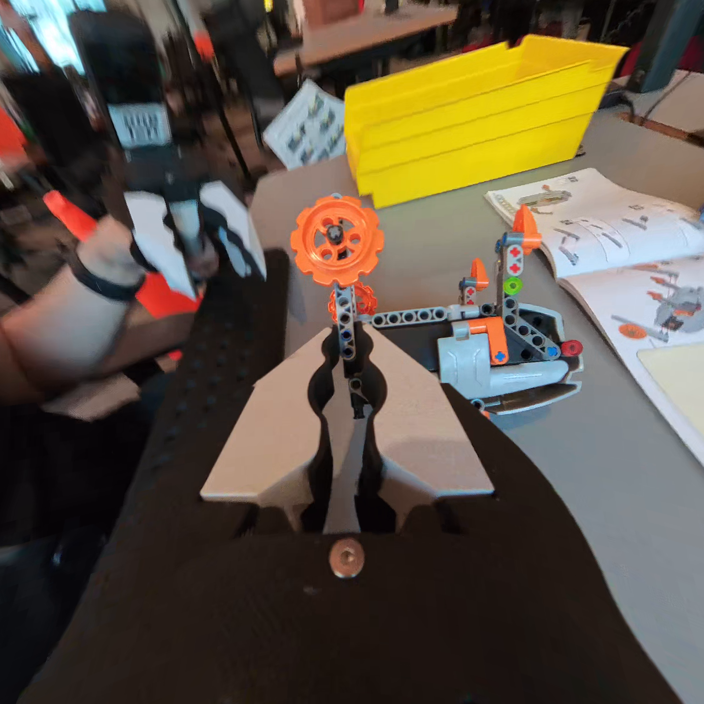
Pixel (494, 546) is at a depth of 55 millimetres.
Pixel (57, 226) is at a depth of 2874 millimetres.
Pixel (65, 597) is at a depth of 191 millimetres.
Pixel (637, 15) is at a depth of 1564 millimetres.
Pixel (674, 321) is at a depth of 204 millimetres.
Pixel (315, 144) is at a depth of 1369 millimetres.
